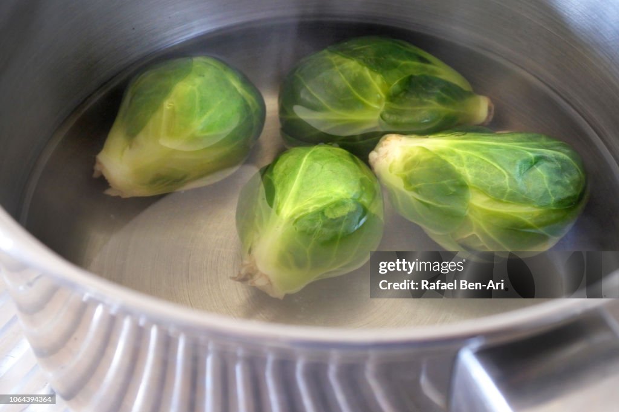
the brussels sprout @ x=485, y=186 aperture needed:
2.6cm.
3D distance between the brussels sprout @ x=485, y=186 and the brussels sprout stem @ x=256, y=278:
5.4cm.
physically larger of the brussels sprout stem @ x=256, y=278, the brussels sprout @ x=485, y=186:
The brussels sprout.
